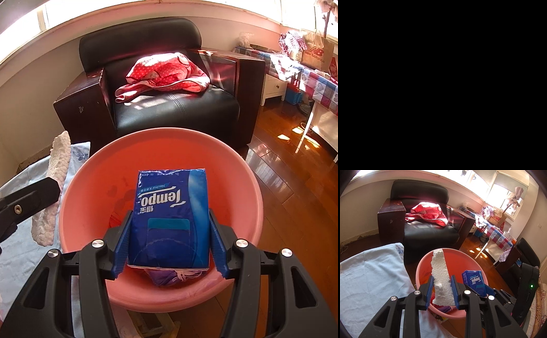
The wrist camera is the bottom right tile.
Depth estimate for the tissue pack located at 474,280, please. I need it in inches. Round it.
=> 7 in
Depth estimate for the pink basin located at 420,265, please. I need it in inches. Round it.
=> 8 in
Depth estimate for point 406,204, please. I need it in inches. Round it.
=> 26 in
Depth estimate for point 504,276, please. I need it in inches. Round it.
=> 42 in
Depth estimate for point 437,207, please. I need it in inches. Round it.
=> 29 in
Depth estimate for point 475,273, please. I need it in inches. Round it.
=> 7 in
